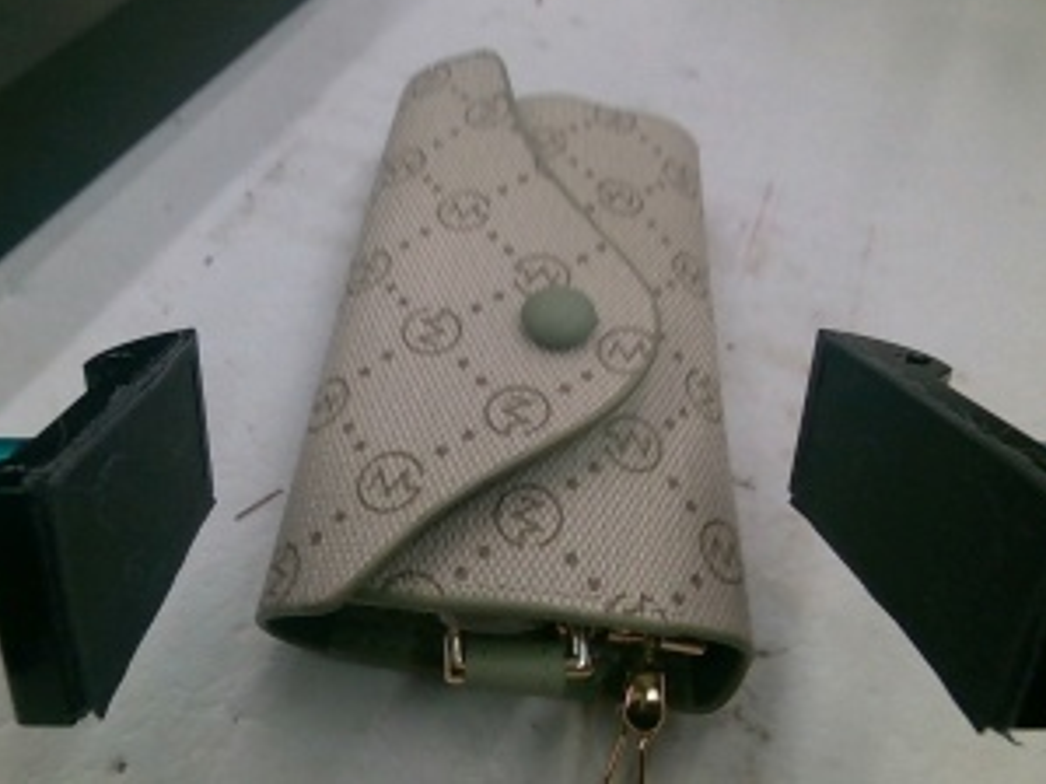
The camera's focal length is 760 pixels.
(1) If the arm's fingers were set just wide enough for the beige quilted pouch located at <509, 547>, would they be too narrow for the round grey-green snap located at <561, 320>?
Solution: no
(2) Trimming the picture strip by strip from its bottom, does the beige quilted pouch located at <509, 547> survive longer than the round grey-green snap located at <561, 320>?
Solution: no
